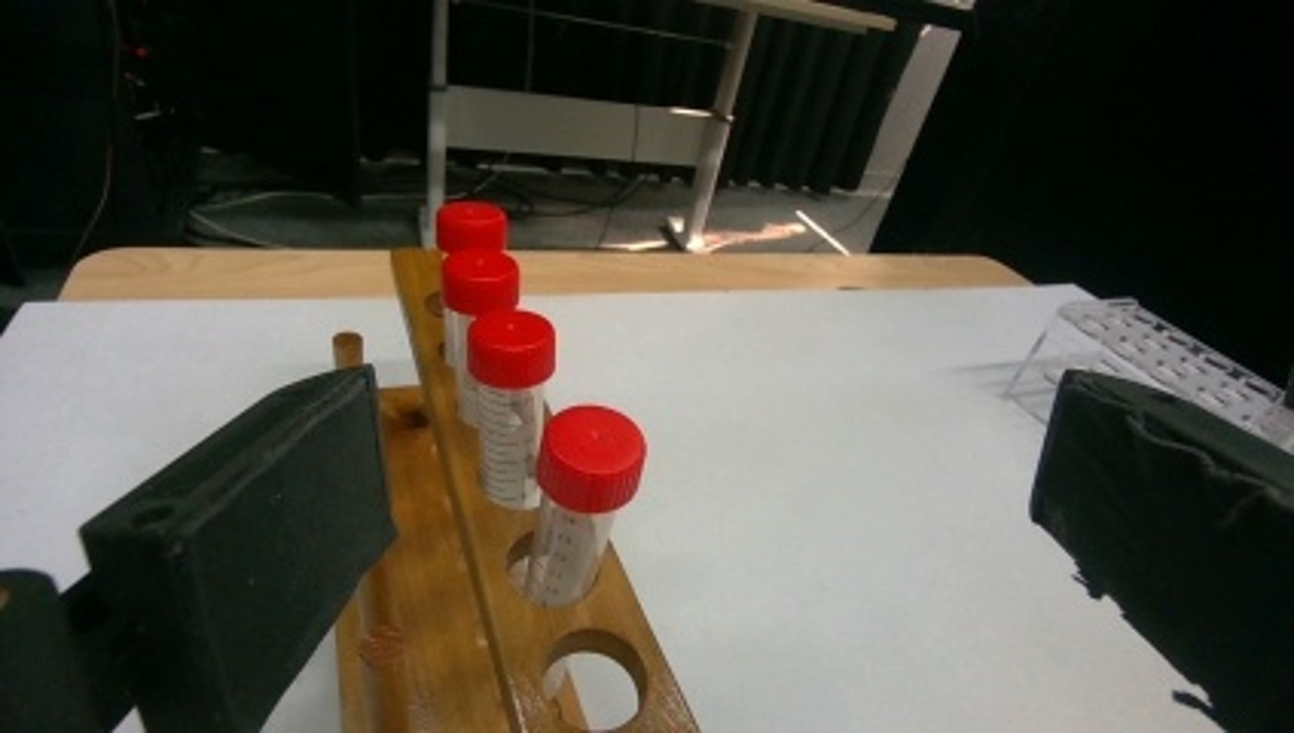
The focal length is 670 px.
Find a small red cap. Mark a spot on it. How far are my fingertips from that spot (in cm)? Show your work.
Where the fingertips would meet: pixel (703, 411), depth: about 11.4 cm
Small red cap: pixel (477, 270), depth: about 17.5 cm
Forward = object depth - fingertip depth = 17.5 - 11.4 = 6.1 cm
Right of the fingertips: about -5.4 cm
Down from the fingertips: about -3.3 cm
Straight-line distance = sqrt(forward^2 + right^2 + down^2) = sqrt(6.1^2 + (-5.4)^2 + (-3.3)^2) = 8.8 cm
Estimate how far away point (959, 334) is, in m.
0.508
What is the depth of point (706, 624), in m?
0.255
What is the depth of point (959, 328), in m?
0.518
